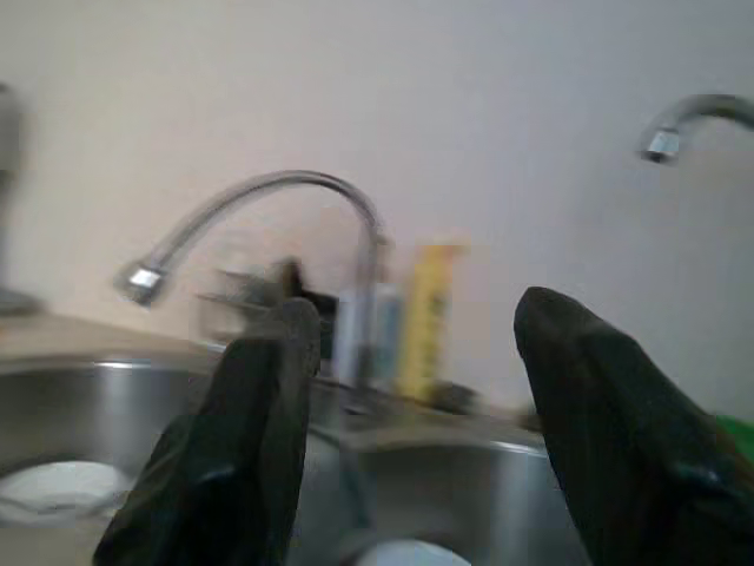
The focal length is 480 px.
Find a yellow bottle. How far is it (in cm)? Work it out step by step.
Location: (422, 330)
Endpoints: (411, 397), (439, 245)
Span in pixels = sqrt((439 - 411)**2 + (397 - 245)**2) = 155 px
Physical span ~ 18.3 cm
Distance = focal length * physical span / span in pixels = 480 * 18.3 / 155 = 56.7 cm
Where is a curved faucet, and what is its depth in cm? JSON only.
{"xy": [143, 280], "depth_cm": 44.9}
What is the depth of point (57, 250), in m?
0.840
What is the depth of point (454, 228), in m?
0.581
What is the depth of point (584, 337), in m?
0.074
